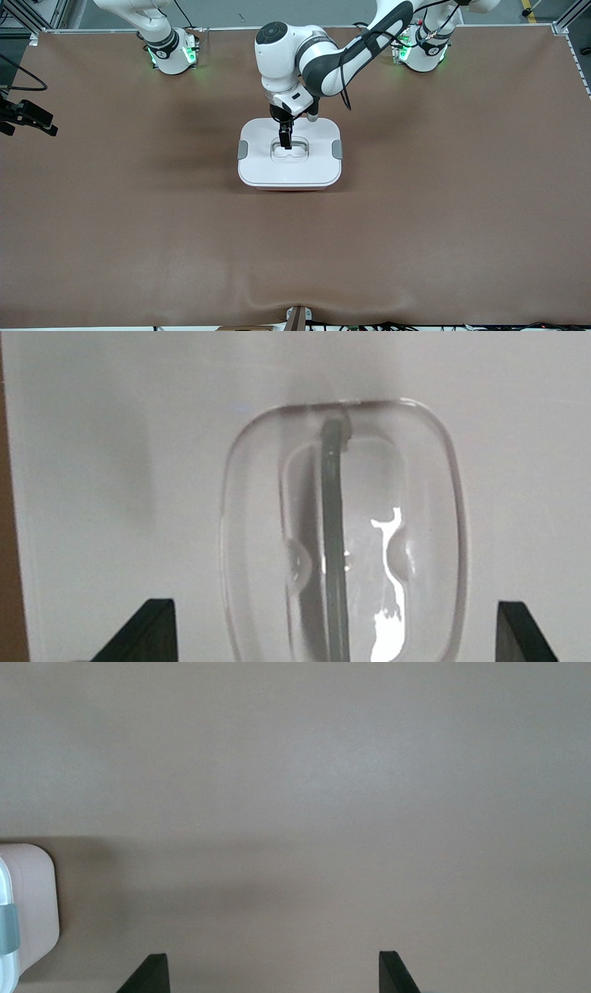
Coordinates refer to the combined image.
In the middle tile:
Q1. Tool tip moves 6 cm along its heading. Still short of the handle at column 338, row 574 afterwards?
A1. No

